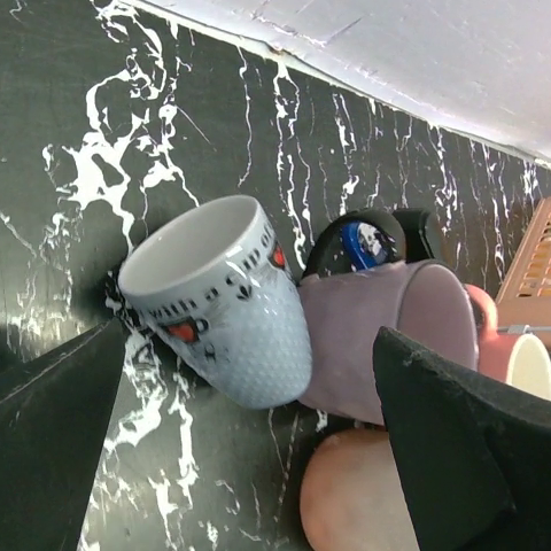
> gripper to the mug at (207,281): go left or go right? Reply in plain English.
My answer: left.
> How far ahead of the fingertips, along the gripper's axis, is the mug at (207,281) (millimeters)? Reply in plain English.
Approximately 22 mm.
